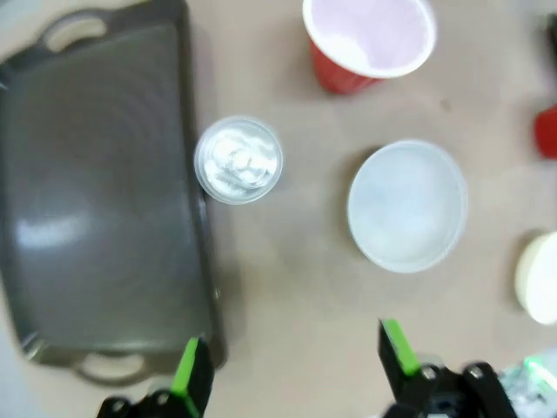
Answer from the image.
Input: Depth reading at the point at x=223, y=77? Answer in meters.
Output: 0.285
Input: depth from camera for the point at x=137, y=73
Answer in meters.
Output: 0.278
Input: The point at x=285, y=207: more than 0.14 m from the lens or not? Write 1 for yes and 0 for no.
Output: 1
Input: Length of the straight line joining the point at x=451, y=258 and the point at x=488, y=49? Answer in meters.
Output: 0.259
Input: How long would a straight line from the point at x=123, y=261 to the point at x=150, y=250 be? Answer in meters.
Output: 0.035
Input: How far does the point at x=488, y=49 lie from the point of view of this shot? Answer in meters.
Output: 0.286
